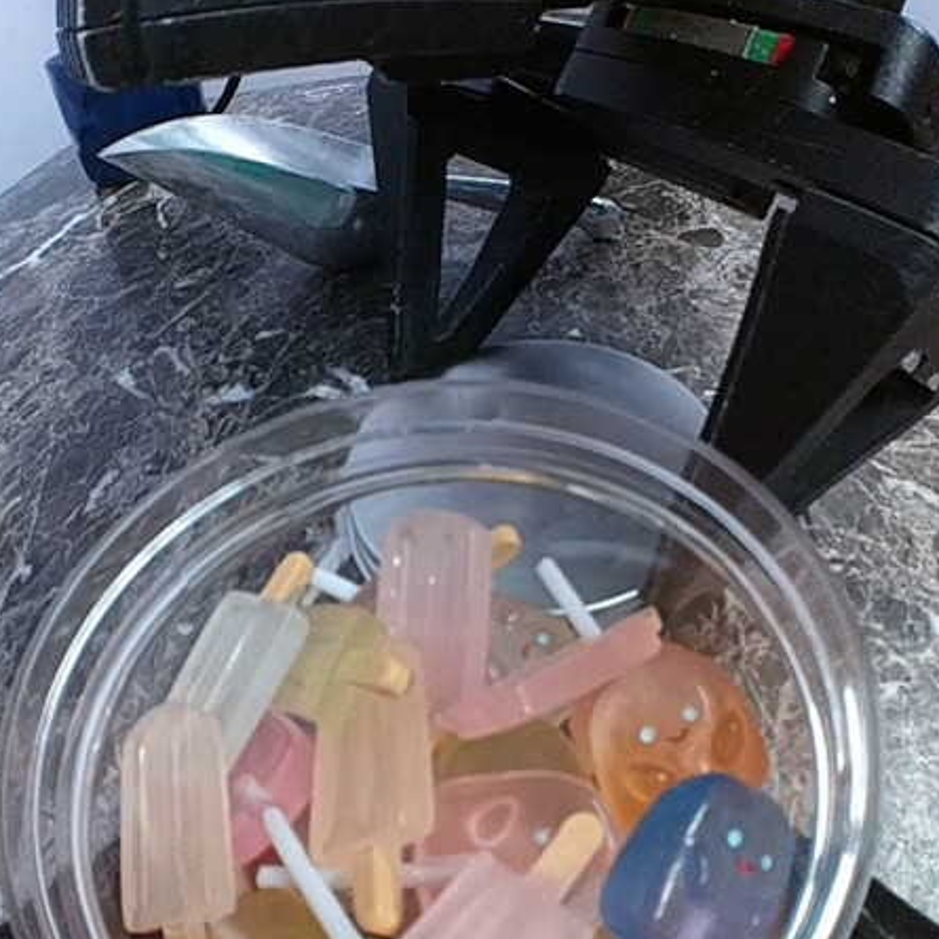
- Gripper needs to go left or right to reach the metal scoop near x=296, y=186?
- Left.
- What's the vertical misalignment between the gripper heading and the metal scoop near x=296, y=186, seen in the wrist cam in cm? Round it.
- Moving 9 cm up aligns it.
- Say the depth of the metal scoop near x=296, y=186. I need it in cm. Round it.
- 21 cm, roughly.
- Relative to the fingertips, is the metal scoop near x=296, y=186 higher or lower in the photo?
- The metal scoop near x=296, y=186 is higher in the photo.
